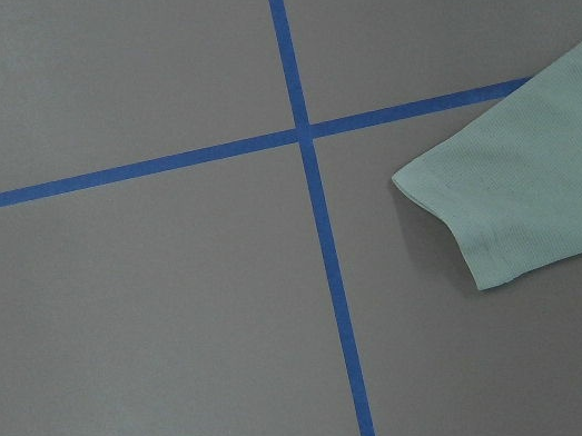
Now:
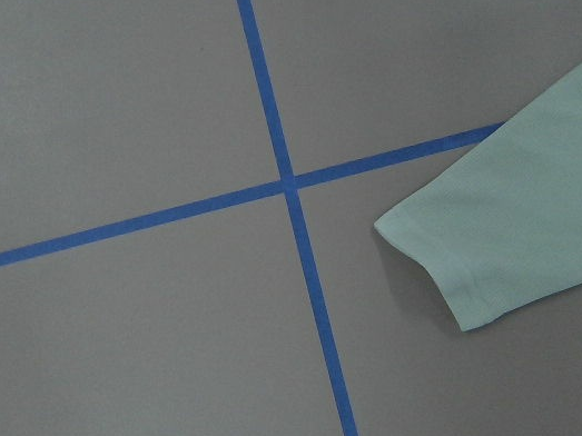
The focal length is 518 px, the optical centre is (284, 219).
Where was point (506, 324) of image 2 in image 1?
[524, 285]
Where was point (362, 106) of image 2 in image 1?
[383, 53]
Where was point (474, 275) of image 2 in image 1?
[495, 232]
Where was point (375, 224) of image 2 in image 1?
[393, 177]
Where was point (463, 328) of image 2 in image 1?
[480, 287]
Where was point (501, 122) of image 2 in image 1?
[528, 77]
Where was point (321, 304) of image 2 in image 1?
[333, 259]
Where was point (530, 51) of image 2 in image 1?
[561, 2]
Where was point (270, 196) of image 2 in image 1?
[284, 145]
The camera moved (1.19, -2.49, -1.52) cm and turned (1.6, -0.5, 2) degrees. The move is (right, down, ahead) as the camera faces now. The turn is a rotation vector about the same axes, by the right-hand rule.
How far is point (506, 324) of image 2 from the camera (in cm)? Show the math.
In image 1: (524, 285)
Lens distortion: small
Corrected for the turn = (524, 285) rotated by (-1.6, 0.5, -2) degrees = (533, 291)
Shift in y = 291 - 324 = -33 px
Pixels from centre = 291 - 219 = 72 px
Depth = (focal length * move down - pixels from centre * move ahead) / shift = (518 * (-2.49) - 72 * (-1.52)) / (-33) = (-1289.82 - (-109.44)) / (-33) = -1180.38 / (-33) = 35.8 cm
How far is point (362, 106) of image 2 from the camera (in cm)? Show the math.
In image 1: (383, 53)
Lens distortion: small
Corrected for the turn = (383, 53) rotated by (-1.6, 0.5, -2) degrees = (381, 65)
Shift in y = 65 - 106 = -41 px
Pixels from centre = 65 - 219 = -154 px
Depth = (focal length * move down - pixels from centre * move ahead) / shift = (518 * (-2.49) - (-154) * (-1.52)) / (-41) = (-1289.82 - 234.08) / (-41) = -1523.9 / (-41) = 37.2 cm
